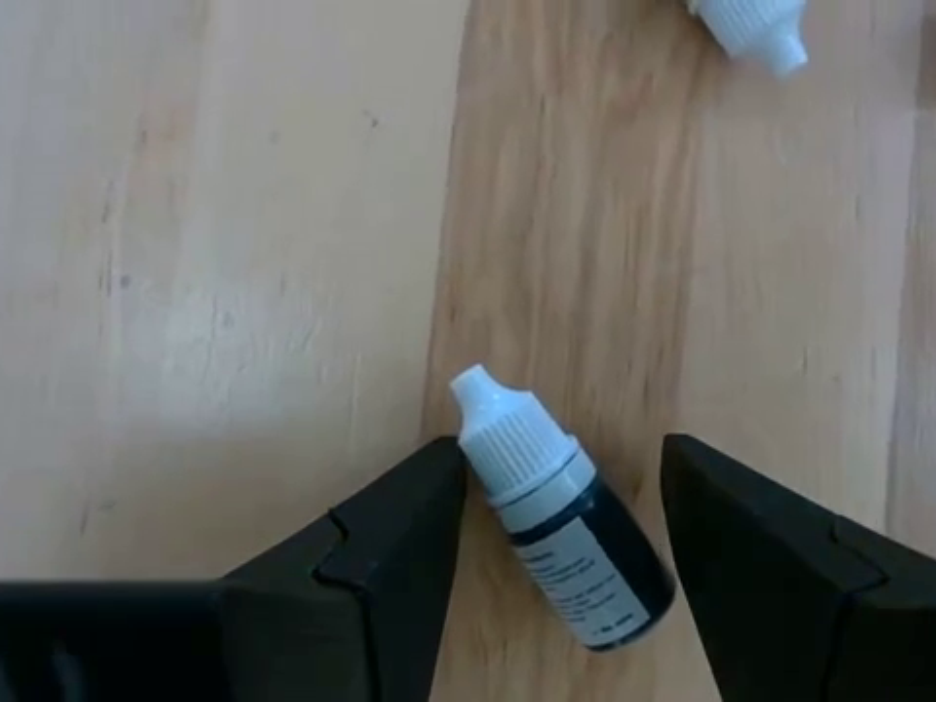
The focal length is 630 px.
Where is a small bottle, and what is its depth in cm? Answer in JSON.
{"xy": [591, 562], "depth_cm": 9.0}
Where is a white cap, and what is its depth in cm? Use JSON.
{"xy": [517, 447], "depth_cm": 9.1}
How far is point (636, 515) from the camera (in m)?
0.105
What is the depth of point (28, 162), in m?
0.093
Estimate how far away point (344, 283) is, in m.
0.099
